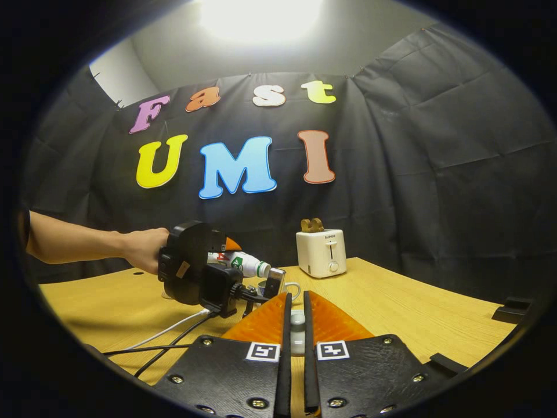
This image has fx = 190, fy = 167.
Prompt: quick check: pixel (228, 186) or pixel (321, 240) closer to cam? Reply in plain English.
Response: Pixel (321, 240) is closest.

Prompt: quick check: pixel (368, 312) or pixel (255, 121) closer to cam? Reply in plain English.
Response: Pixel (368, 312) is closest.

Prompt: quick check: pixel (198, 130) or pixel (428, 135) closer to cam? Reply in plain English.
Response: Pixel (428, 135) is closest.

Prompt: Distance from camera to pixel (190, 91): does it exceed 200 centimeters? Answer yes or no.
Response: no

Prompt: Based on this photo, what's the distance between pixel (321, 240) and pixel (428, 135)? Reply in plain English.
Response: Around 62 centimeters, point to point.

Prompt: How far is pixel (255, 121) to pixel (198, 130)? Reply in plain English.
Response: Straight line: 33 centimeters.

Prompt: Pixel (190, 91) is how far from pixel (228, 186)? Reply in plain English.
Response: Just about 99 centimeters.

